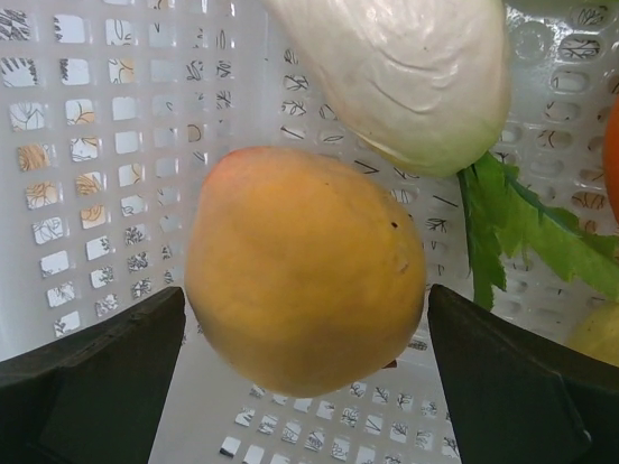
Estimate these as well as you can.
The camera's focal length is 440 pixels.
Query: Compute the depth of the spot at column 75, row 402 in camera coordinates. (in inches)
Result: approximately 3.1 in
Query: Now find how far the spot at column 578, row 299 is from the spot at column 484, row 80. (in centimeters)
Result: approximately 10.3 cm
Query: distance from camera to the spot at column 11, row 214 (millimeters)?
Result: approximately 112 mm
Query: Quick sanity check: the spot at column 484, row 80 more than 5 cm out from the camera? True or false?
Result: true
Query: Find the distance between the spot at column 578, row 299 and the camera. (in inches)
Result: approximately 6.5 in
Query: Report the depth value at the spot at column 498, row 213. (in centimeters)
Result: approximately 13.3 cm
